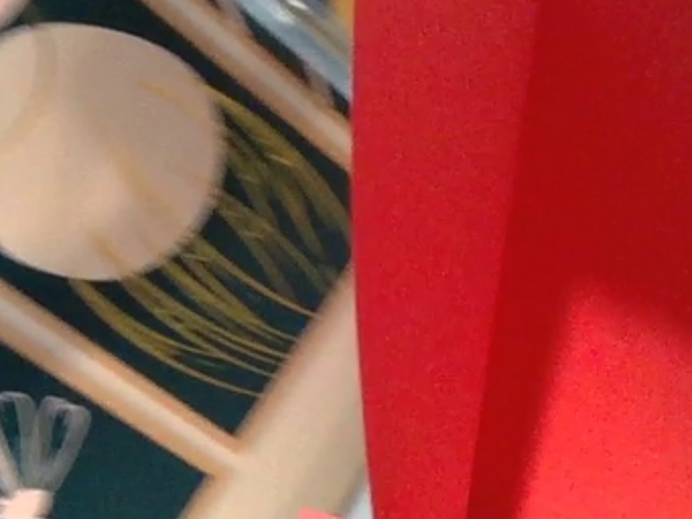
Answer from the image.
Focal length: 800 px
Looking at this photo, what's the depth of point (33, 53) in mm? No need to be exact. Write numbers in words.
seven hundred eighty-eight millimetres
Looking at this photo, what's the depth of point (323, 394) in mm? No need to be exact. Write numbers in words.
eight hundred forty-nine millimetres
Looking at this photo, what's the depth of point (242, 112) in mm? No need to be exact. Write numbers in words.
eight hundred fifty-five millimetres
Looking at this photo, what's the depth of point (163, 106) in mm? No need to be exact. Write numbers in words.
eight hundred twenty-six millimetres
